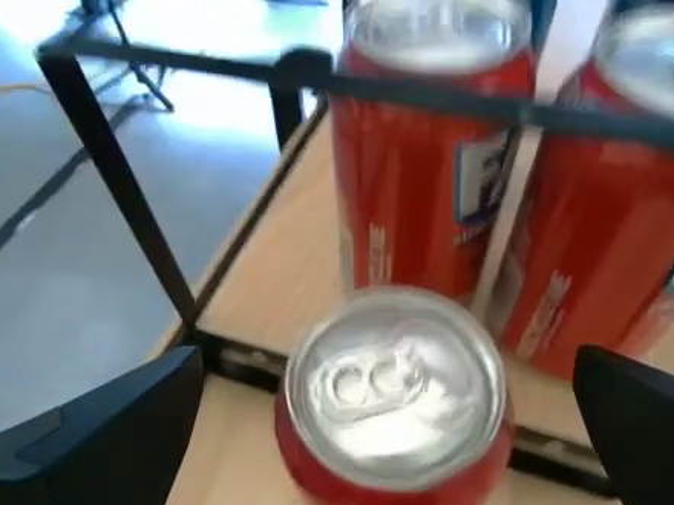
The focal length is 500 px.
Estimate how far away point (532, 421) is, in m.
0.195
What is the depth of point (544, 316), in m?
0.181
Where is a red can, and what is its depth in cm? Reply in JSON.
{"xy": [394, 401], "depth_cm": 12.1}
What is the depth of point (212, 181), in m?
1.659
